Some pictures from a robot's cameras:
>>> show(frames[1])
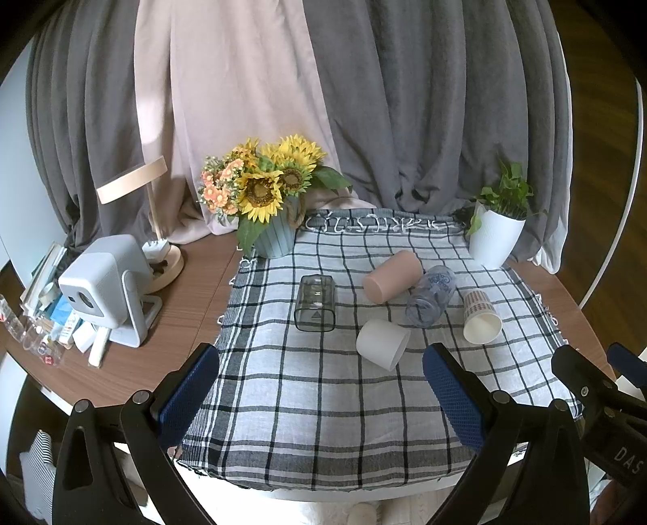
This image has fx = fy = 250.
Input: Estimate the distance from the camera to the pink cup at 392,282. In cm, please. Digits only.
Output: 44.1
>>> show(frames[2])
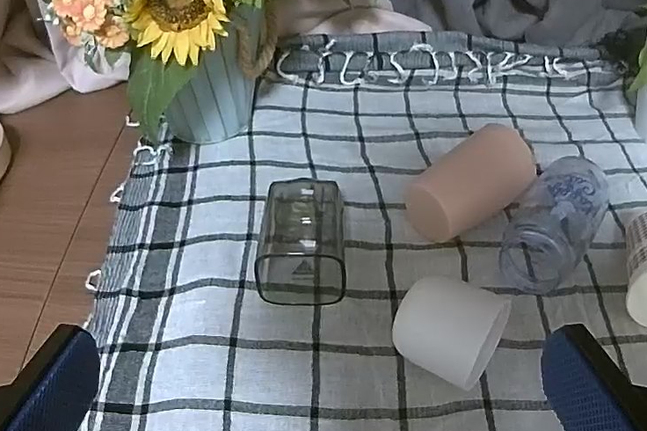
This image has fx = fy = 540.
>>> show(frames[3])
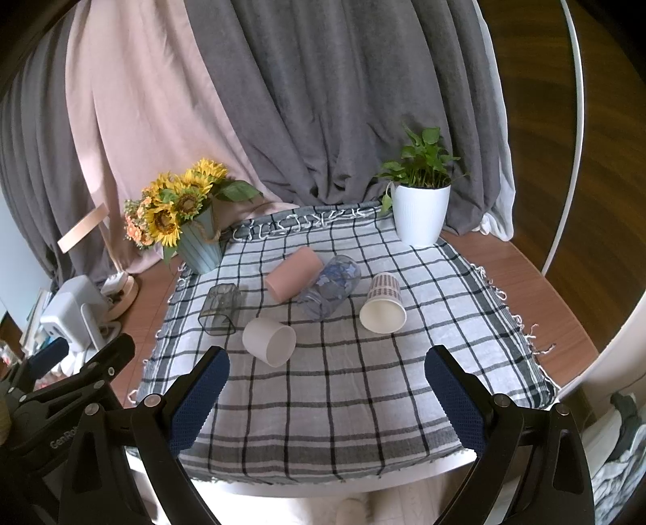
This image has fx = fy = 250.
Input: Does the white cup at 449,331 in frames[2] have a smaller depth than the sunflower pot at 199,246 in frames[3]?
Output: Yes
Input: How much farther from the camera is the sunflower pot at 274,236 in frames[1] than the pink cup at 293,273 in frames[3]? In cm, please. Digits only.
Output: 7.7
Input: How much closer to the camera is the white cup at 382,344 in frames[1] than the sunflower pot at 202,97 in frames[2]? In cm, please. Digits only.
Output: 21.0
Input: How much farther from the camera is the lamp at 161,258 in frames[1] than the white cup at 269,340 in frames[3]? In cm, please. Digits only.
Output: 20.4
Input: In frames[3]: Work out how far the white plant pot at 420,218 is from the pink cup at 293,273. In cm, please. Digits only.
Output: 29.6
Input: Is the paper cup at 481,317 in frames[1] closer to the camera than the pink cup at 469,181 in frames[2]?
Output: Yes
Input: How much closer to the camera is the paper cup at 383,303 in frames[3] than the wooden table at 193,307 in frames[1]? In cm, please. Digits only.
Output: 10.9
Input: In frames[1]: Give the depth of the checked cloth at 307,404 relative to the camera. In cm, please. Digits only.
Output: 31.5
